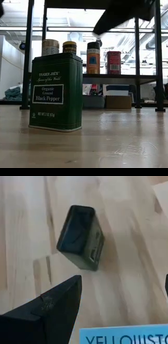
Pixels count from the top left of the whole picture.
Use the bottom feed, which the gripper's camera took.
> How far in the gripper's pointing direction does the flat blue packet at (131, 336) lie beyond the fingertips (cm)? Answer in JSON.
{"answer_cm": 6.2}
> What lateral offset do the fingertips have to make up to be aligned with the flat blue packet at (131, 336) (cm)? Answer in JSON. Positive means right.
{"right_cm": 1.7}
